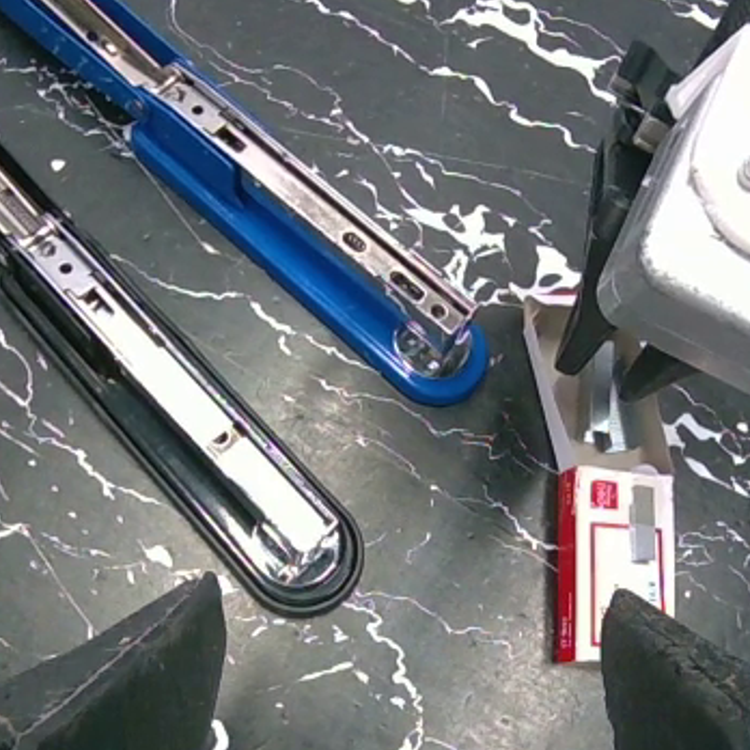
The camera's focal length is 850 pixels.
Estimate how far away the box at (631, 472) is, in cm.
31.6
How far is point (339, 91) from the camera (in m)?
0.330
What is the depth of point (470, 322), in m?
0.287
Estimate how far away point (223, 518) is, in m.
0.281
